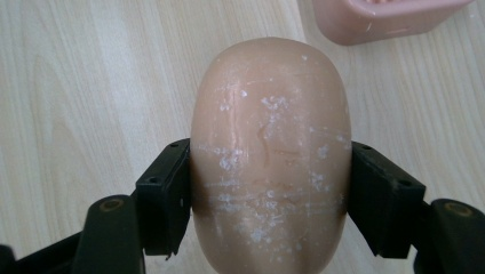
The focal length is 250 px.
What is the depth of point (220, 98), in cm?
7.4
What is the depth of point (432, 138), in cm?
16.0
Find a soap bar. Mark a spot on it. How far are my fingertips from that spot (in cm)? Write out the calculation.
Where the fingertips would meet: pixel (261, 151), depth ≈ 11.2 cm
Soap bar: pixel (270, 135), depth ≈ 7.0 cm
Ahead = object depth - fingertip depth = 7.0 - 11.2 = -4.2 cm
Right of the fingertips ≈ -0.1 cm
Down from the fingertips ≈ -0.7 cm
Distance = √(ahead² + right² + down²) = √((-4.2)² + (-0.1)² + (-0.7)²) = 4.3 cm
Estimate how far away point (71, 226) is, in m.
0.152
